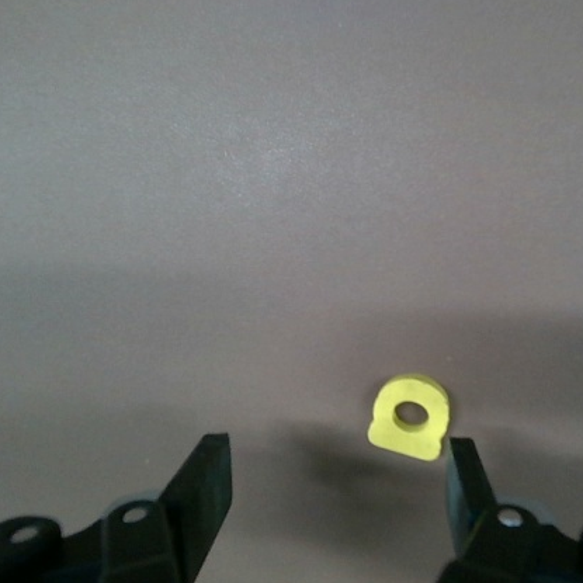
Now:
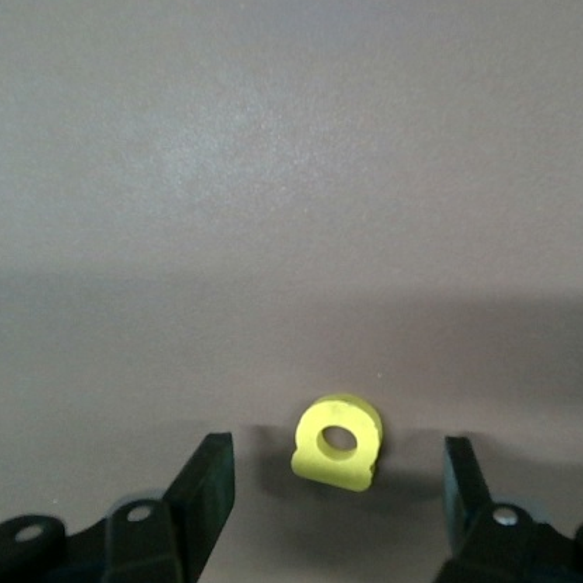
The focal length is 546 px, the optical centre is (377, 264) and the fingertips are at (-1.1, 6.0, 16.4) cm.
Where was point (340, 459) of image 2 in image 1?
[413, 431]
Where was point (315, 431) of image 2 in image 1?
[391, 406]
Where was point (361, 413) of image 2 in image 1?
[434, 391]
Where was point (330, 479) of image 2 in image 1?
[403, 449]
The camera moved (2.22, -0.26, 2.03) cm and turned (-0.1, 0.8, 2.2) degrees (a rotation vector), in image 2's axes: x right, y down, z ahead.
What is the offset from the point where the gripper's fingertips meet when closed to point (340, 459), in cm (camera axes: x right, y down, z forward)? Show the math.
Match in image 1: (413, 431)
Lens distortion: small
Without the rotation = (413, 431) rotated by (0.1, -0.8, -2.2) degrees = (412, 428)
Shift in x = 412 - 340 = 72 px
Pixels from centre = 412 - 377 = 35 px
Depth = (focal length * move right - pixels from centre * move ahead) / shift = (546 * 2.22 - 35 * 2.03) / 72 = (1212.12 - 71.05) / 72 = 1141.07 / 72 = 15.8 cm
Right of the camera = (x - centre x) * depth / focal length = (340 - 377) * 15.8 / 546 = -1.1 cm
Down from the camera = (y - centre y) * depth / focal length = (459 - 264) * 15.8 / 546 = 5.6 cm
From the fingertips = (right, down, depth) - fingertips = (-1.1, 5.6, 15.8) - (-1.1, 6.0, 16.4) = (0.0, -0.4, -0.6) cm
Is that point where the fingertips would close? yes
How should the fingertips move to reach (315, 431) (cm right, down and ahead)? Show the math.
Match in image 1: (391, 406)
Lens distortion: small
Without the rotation = (391, 406) rotated by (0.1, -0.8, -2.2) degrees = (389, 404)
Shift in x = 389 - 315 = 74 px
Pixels from centre = 389 - 377 = 12 px
Depth = (focal length * move right - pixels from centre * move ahead) / shift = (546 * 2.22 - 12 * 2.03) / 74 = (1212.12 - 24.36) / 74 = 1187.76 / 74 = 16.1 cm
Right of the camera = (x - centre x) * depth / focal length = (315 - 377) * 16.1 / 546 = -1.8 cm
Down from the camera = (y - centre y) * depth / focal length = (431 - 264) * 16.1 / 546 = 4.9 cm
From the fingertips = (right, down, depth) - fingertips = (-1.8, 4.9, 16.1) - (-1.1, 6.0, 16.4) = (-0.7, -1.1, -0.3) cm
Is that point where the fingertips would close? maybe
